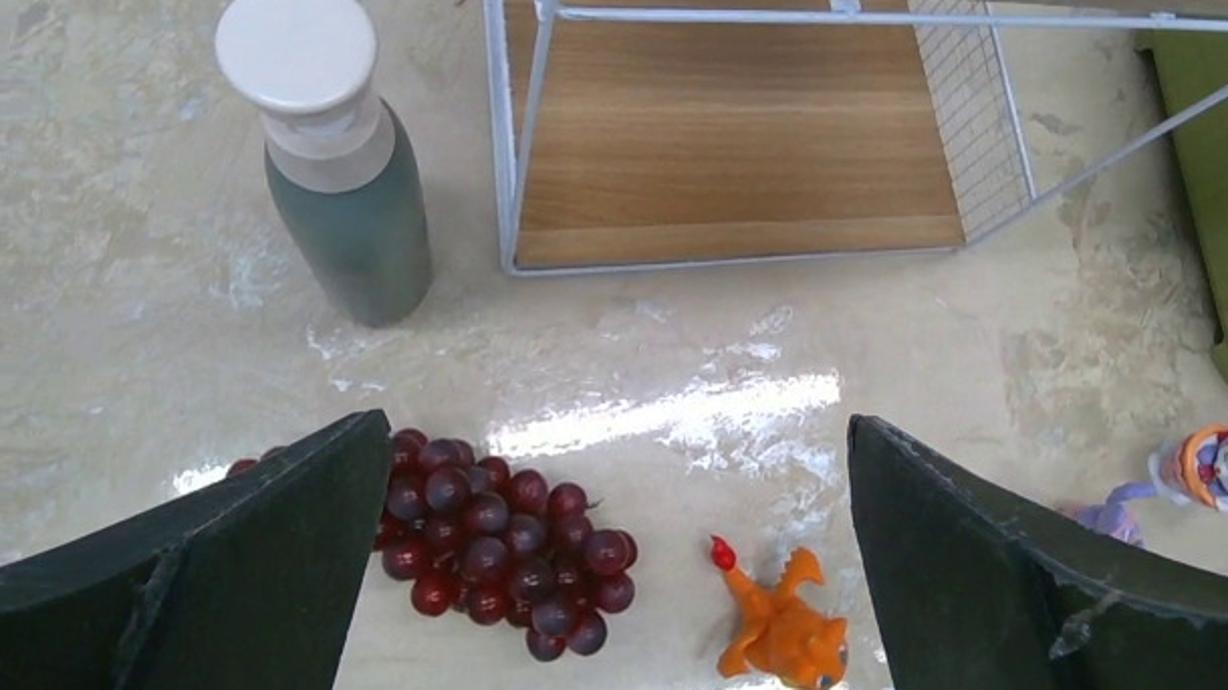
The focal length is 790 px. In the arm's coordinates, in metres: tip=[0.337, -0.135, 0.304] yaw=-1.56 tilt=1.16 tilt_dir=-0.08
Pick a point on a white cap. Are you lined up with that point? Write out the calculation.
White cap: pixel (293, 37)
Spot straight below the gripper: (529, 507)
Error right in the image ≈ -0.091 m
Error up in the image ≈ 0.131 m
Image right, in the arm's axes = (cos(yaw), sin(yaw)) = (cos(-1.56), sin(-1.56)) = (0.011, -1.000)
Image up, in the arm's axes = (-sin(yaw), cos(yaw)) = (1.000, 0.011)
Move = error right × image right + error up × image up = -0.091 × (0.011, -1.000) + 0.131 × (1.000, 0.011) = (0.130, 0.092) m
New position = tip + move = (0.337, -0.135) + (0.130, 0.092) = (0.467, -0.043) m
Length of the move = √(0.130² + 0.092²) = 0.159 m
Lined up (within 0.02 m)? 0.159 ≥ 0.02, so no
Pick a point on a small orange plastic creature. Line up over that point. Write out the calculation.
Small orange plastic creature: pixel (787, 638)
Spot straight below the gripper: (529, 507)
Error right in the image ≈ 0.127 m
Error up in the image ≈ -0.061 m
Image right, in the arm's axes = (cos(yaw), sin(yaw)) = (cos(-1.56), sin(-1.56)) = (0.011, -1.000)
Image up, in the arm's axes = (-sin(yaw), cos(yaw)) = (1.000, 0.011)
Move = error right × image right + error up × image up = 0.127 × (0.011, -1.000) + (-0.061) × (1.000, 0.011) = (-0.060, -0.128) m
New position = tip + move = (0.337, -0.135) + (-0.060, -0.128) = (0.277, -0.263) m
Length of the move = √((-0.060)² + (-0.128)²) = 0.141 m
Lined up to begin with (within 0.02 m)? 0.141 ≥ 0.02, so no
